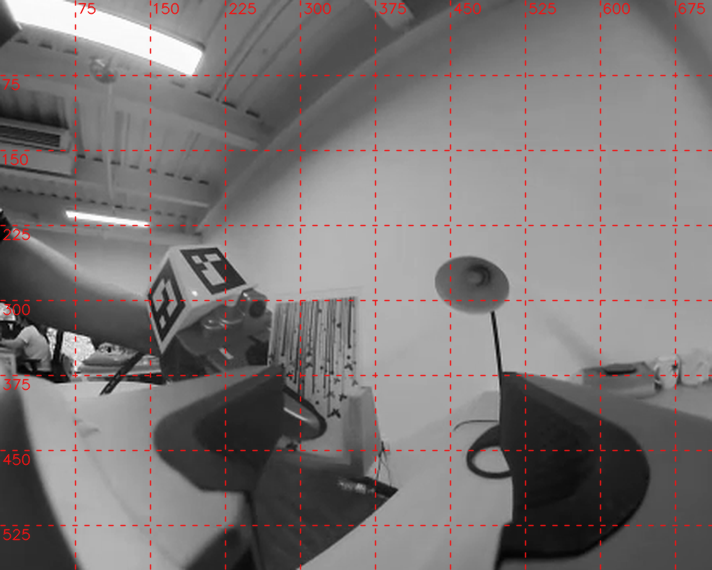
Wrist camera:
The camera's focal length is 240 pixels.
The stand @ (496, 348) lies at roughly 22.1 inches from the camera.
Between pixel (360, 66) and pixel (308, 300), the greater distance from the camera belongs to pixel (360, 66).
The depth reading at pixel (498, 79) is 28.6 inches.
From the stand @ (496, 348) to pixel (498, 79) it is 43.2 inches.
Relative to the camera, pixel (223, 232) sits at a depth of 118.4 inches.
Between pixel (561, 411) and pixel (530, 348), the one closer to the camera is pixel (561, 411).
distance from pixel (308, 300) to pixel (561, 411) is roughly 7.9 inches
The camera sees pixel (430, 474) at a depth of 18.6 inches.
